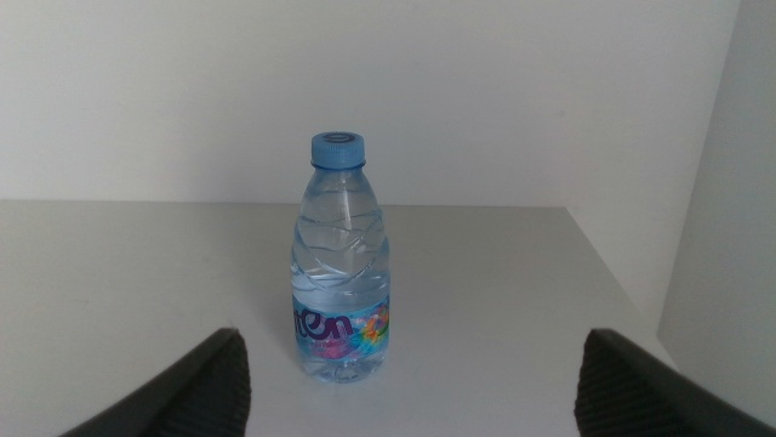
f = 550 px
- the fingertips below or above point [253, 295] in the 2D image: below
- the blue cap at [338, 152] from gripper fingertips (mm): 216
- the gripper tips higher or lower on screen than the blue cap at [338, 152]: lower
